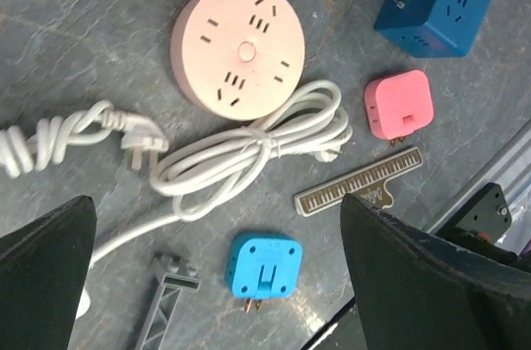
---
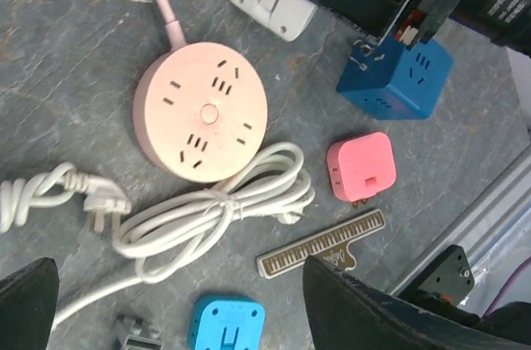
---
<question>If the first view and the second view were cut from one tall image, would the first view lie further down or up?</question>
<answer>down</answer>
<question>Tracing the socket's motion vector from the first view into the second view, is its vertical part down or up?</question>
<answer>down</answer>
